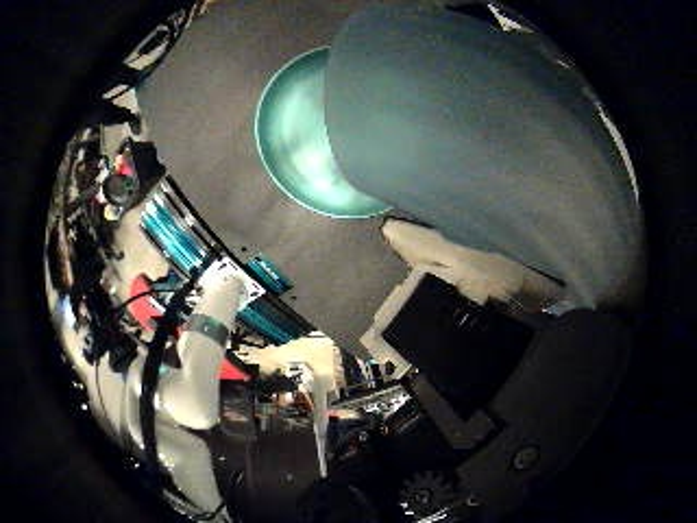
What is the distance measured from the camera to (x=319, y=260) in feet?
0.991

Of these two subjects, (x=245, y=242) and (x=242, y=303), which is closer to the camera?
(x=245, y=242)

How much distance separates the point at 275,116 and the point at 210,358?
0.415m

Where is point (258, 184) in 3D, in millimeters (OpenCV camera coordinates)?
(-136, -113, 226)

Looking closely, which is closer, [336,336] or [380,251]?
[380,251]

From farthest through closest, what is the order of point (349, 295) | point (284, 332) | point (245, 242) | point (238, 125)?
point (284, 332) → point (349, 295) → point (245, 242) → point (238, 125)

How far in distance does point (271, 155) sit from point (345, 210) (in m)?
0.130

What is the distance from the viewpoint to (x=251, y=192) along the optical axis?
0.755 ft

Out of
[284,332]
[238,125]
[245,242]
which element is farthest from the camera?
[284,332]

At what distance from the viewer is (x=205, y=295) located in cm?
31.4

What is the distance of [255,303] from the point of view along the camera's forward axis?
449 millimetres

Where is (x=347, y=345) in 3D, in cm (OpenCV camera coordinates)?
(0.2, 24.8, 43.9)

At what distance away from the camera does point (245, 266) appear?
385mm

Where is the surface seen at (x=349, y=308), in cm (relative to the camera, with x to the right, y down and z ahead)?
(0.7, 11.5, 36.9)

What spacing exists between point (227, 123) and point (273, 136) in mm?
85

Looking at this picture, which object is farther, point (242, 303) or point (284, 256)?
point (242, 303)

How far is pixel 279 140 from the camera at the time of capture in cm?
19.7

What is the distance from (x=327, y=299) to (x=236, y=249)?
0.206 metres

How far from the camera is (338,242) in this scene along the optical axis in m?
0.291

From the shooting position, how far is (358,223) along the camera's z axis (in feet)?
0.917

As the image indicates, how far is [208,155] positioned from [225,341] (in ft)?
1.155

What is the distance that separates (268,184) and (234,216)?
8.3 centimetres

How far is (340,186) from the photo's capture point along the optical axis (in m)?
0.241
